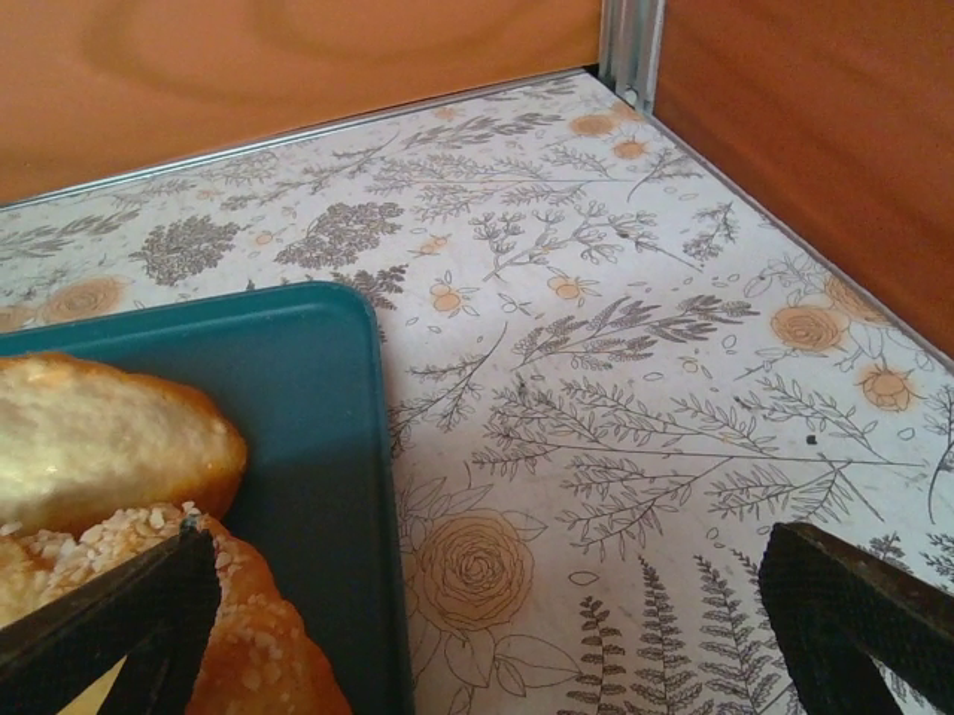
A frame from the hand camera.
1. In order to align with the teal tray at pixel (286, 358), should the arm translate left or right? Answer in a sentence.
Pretty sure it's left.
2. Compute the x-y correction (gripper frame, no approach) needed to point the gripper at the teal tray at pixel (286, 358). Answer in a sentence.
Shift 87 millimetres left and 41 millimetres down.
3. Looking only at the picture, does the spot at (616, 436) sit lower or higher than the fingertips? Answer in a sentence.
In the picture, the spot at (616, 436) appears higher than the fingertips.
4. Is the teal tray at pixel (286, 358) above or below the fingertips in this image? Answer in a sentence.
In the image, the teal tray at pixel (286, 358) is above the fingertips.
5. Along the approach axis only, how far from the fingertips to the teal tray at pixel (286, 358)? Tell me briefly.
Approximately 156 millimetres.
